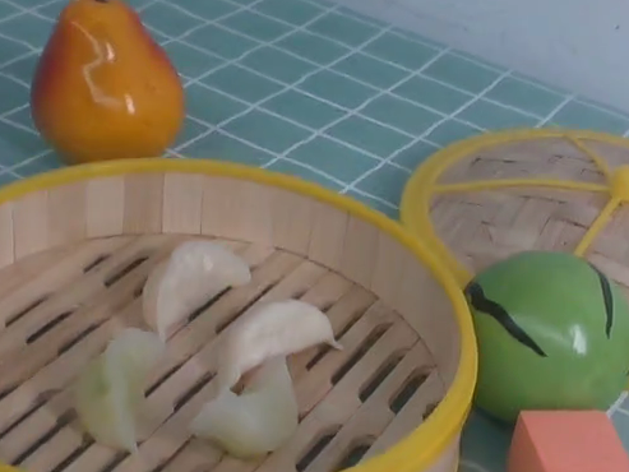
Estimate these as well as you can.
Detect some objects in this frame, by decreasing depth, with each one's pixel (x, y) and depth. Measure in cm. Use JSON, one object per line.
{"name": "white dumpling", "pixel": [194, 272], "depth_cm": 49.6}
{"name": "white dumpling", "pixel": [281, 328], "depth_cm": 48.5}

